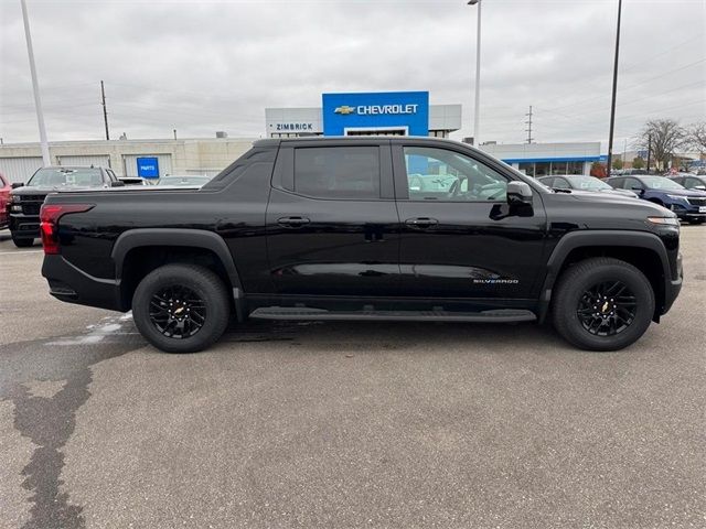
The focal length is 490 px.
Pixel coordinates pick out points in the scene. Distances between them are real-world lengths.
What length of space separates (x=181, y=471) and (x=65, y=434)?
0.91 m

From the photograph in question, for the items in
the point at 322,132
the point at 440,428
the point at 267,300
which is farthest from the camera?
the point at 322,132

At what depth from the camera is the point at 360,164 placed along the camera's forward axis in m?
4.15

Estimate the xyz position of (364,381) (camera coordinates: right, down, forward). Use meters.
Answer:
(0.09, 0.88, 3.67)

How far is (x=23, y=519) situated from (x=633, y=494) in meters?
2.88

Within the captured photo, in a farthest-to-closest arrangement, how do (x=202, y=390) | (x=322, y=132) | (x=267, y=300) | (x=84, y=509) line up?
1. (x=322, y=132)
2. (x=267, y=300)
3. (x=202, y=390)
4. (x=84, y=509)

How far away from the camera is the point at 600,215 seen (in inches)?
157

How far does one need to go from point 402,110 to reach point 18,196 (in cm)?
2001

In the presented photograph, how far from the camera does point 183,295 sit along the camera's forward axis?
13.9 feet

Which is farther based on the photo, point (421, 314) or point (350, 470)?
point (421, 314)

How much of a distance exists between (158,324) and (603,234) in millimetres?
3830

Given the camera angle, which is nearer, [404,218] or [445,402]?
[445,402]

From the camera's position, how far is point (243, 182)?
4.13 m

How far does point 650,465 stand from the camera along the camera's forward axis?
2.61 meters

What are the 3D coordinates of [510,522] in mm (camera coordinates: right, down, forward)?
(708, 1165, 2201)

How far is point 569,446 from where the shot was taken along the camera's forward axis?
2.79 metres

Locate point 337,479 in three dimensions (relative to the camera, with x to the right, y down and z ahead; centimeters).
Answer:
(-8, 111, 252)

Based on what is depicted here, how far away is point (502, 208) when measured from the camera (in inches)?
156

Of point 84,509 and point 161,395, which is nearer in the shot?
point 84,509

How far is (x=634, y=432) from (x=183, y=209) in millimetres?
3595

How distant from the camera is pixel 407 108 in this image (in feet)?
86.7

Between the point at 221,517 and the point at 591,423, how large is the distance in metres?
2.24

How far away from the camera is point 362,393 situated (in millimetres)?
3475
